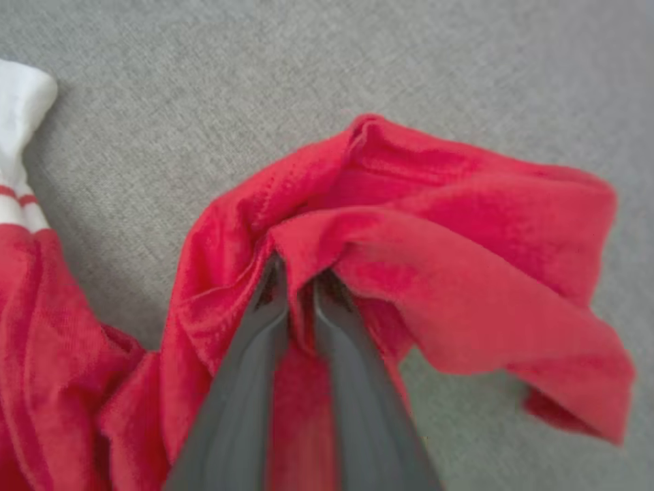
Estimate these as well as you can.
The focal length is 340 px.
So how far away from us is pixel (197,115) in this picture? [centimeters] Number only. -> 11.0
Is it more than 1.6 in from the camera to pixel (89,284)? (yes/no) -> Yes
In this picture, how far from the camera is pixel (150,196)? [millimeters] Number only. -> 106
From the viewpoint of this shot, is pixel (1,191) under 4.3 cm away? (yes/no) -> No
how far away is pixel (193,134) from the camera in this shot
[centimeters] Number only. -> 10.9
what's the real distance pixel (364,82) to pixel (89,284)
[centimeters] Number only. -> 11.8
